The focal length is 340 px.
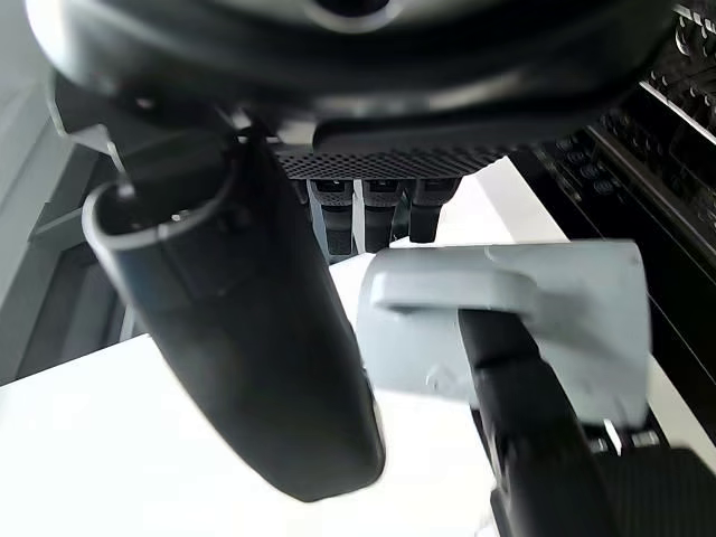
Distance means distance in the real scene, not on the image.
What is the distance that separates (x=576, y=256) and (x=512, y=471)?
8.7 centimetres

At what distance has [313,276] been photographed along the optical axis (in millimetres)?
61

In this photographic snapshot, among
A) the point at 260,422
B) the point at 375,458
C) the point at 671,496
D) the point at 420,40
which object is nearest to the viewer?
the point at 420,40

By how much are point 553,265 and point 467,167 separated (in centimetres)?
6.8

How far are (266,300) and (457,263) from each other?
0.09 m

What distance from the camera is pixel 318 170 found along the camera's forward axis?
3.13 inches

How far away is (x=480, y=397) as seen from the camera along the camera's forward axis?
90 millimetres

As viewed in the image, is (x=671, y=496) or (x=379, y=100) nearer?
(x=379, y=100)

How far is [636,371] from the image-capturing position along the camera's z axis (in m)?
0.13

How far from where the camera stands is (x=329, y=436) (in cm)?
7.4

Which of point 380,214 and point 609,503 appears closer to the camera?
point 609,503

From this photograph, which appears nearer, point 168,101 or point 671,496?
point 168,101

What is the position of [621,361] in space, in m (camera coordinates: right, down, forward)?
(0.100, 0.035, 0.129)

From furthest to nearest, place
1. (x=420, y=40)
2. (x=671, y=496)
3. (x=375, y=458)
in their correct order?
(x=671, y=496) → (x=375, y=458) → (x=420, y=40)

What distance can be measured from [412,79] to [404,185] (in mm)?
80

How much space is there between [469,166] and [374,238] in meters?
0.08

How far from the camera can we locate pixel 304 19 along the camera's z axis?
3.8 centimetres

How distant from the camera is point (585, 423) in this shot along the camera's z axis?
144 millimetres

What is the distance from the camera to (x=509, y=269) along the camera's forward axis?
0.411ft

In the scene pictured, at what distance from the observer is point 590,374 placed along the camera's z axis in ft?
0.43

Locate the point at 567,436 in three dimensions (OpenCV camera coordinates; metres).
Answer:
(0.044, 0.036, 0.072)

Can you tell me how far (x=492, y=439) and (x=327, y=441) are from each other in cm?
3.9

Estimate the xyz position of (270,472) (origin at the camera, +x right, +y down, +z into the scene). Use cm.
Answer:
(-2.0, 4.4, 7.3)
